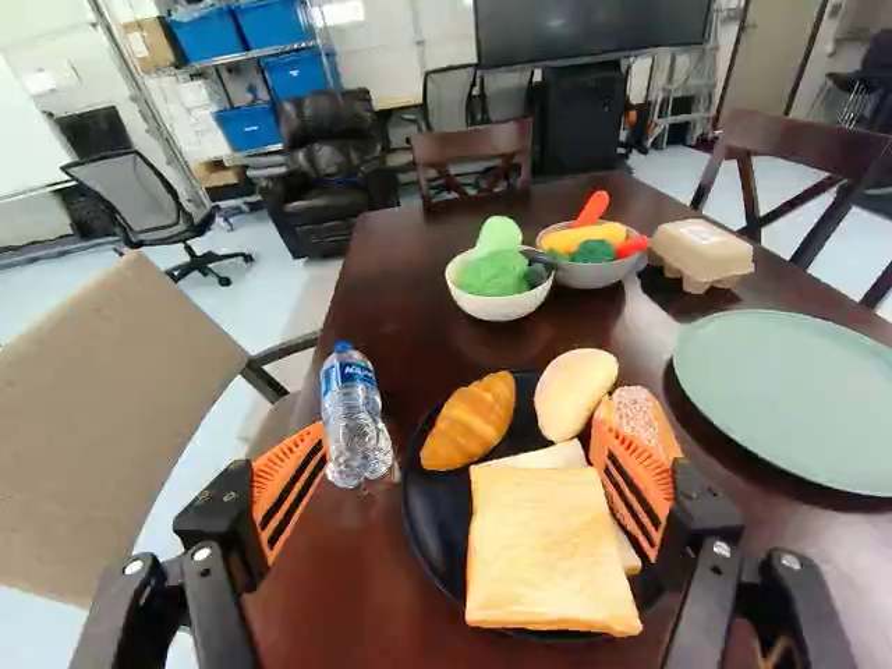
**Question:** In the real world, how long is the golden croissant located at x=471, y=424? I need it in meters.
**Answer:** 0.128 m.

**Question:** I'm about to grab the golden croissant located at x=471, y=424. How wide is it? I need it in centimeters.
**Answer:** 6.4 cm.

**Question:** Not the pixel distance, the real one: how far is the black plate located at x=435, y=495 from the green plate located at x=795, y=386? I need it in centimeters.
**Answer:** 40.8 cm.

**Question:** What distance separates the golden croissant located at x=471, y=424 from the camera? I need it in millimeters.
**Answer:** 327 mm.

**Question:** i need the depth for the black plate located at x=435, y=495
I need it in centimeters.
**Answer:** 31.0 cm.

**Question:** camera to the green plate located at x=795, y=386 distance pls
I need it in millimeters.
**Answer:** 357 mm.

